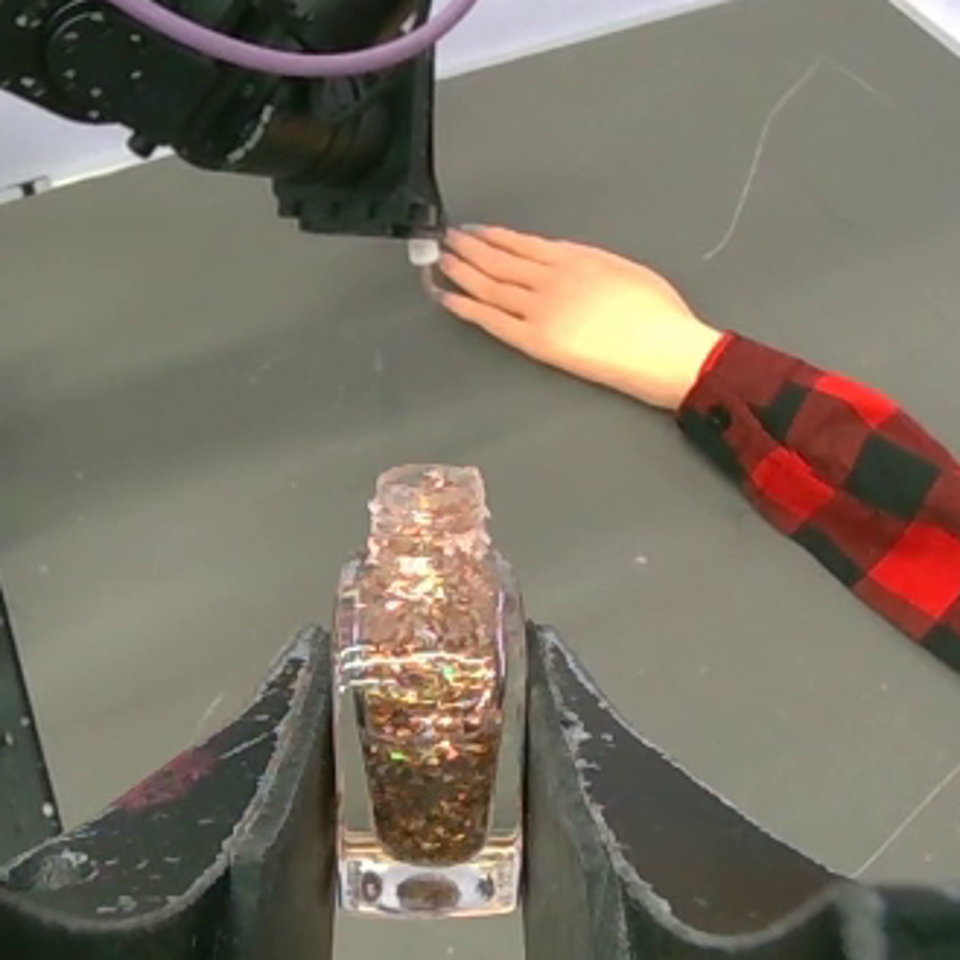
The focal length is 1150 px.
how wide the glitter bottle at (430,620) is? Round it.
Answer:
2 centimeters wide.
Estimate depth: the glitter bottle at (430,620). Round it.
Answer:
12 centimeters.
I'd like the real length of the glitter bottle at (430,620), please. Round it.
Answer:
That's around 5 centimeters.
